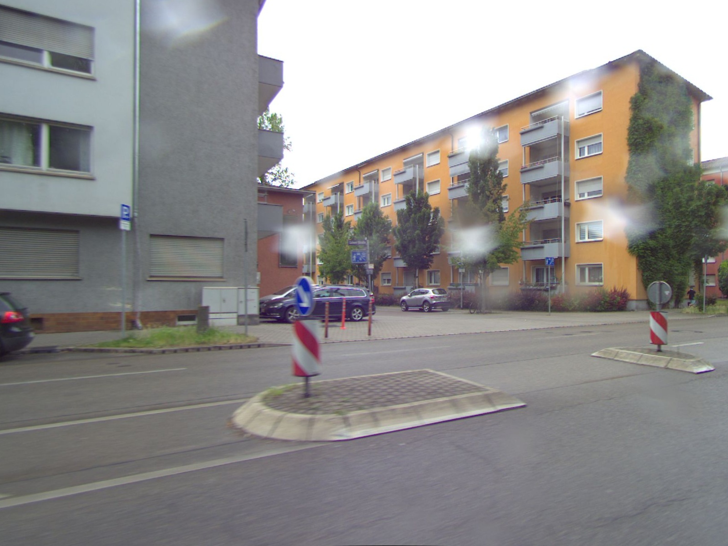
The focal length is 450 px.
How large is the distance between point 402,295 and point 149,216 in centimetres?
1987

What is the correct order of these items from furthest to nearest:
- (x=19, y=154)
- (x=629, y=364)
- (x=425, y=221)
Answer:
(x=425, y=221), (x=19, y=154), (x=629, y=364)

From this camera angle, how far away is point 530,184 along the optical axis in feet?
110

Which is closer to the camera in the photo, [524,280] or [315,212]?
[524,280]

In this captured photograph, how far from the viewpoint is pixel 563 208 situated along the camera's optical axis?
30580 millimetres

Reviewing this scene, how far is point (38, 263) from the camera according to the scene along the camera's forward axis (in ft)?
45.9

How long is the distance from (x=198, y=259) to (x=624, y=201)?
2512cm

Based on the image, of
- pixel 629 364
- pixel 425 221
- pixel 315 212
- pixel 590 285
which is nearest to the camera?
pixel 629 364

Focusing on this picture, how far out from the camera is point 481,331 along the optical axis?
13.6 metres

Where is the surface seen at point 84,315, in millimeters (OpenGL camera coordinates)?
(-8525, -1248, -14342)

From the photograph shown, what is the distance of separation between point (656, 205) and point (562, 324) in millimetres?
18102

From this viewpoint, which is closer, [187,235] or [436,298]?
[187,235]

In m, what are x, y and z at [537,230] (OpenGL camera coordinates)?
(13.51, 3.20, -33.92)

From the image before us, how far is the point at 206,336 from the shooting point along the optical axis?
38.2 ft

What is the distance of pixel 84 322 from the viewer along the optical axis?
14348mm

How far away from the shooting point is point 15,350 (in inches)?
412

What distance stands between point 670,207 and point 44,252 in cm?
3017

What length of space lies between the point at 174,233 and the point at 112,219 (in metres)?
1.83

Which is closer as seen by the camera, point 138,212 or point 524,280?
point 138,212

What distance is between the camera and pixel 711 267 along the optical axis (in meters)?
42.1

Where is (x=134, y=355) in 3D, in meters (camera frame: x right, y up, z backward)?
(-4.52, -1.57, -9.20)

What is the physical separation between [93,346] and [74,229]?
5.11 meters

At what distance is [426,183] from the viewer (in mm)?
43667
